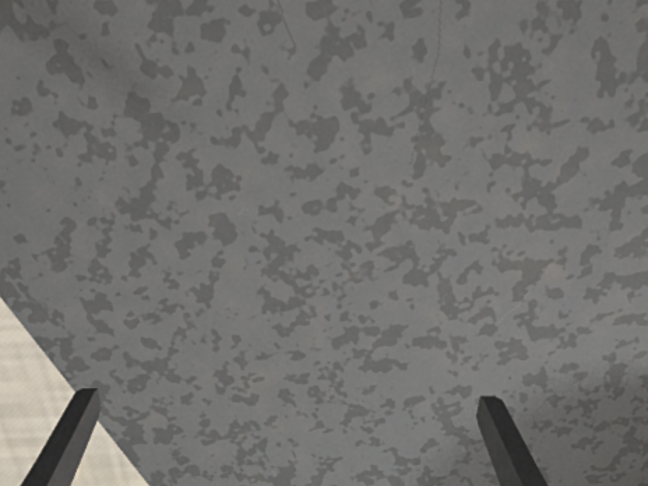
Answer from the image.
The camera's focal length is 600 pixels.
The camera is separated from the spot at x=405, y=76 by 108 mm.
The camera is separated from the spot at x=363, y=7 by 103 mm.
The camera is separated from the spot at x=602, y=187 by 119 mm.
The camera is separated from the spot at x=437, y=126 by 112 mm.
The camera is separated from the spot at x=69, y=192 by 114 mm.
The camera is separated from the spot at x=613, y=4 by 105 mm.
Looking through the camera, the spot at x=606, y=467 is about 152 mm away.
